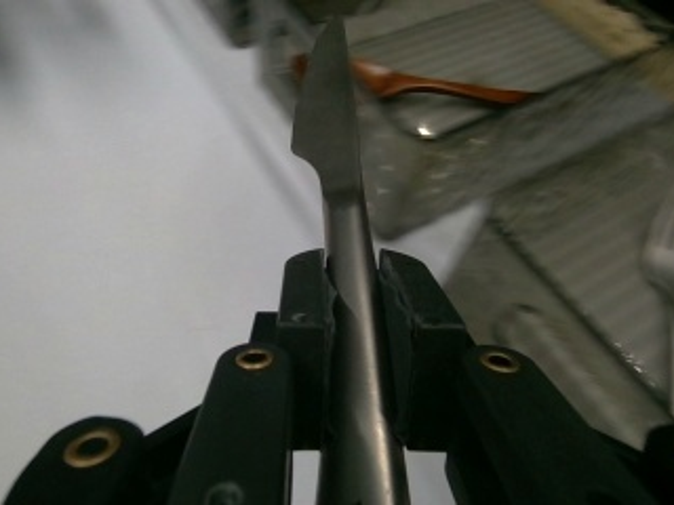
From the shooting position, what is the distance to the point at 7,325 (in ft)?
0.654

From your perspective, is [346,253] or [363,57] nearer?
[346,253]

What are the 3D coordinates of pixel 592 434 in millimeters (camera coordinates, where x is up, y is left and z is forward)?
(-22, -30, 56)

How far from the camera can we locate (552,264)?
24.6 cm

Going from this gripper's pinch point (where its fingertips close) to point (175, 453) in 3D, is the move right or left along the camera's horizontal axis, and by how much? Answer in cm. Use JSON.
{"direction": "left", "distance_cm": 2.4}

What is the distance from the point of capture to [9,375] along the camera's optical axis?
0.188 meters

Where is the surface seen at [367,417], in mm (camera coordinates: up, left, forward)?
(-28, -5, 78)

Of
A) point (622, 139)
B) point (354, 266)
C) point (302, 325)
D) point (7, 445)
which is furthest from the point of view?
point (622, 139)

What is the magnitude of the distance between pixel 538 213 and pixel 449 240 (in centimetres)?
5.7

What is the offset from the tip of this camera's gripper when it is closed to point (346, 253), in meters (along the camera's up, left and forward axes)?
(0.008, -0.001, 0.001)

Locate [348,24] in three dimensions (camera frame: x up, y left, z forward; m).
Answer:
(0.155, -0.008, 0.311)

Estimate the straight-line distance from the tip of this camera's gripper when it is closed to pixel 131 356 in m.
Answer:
0.132

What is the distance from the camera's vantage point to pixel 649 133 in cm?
30.5

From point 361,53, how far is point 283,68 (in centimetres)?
9.2

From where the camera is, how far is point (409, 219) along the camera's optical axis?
233 millimetres

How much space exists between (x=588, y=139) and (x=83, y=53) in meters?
0.328

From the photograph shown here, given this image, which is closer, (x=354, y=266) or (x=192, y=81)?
(x=354, y=266)

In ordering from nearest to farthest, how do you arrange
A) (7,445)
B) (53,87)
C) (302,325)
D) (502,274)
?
(302,325), (7,445), (502,274), (53,87)

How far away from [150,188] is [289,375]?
209mm

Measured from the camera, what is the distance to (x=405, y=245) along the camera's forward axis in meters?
0.242

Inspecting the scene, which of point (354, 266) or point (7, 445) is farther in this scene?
point (7, 445)

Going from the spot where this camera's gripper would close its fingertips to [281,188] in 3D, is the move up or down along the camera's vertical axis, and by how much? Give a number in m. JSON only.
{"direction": "up", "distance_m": 0.044}

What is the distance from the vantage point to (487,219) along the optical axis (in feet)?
0.840

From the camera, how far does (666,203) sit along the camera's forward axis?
0.910ft

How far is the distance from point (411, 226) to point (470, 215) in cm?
3.8

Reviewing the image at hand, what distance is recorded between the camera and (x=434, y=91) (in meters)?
0.298

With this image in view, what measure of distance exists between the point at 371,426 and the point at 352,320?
0.022 m
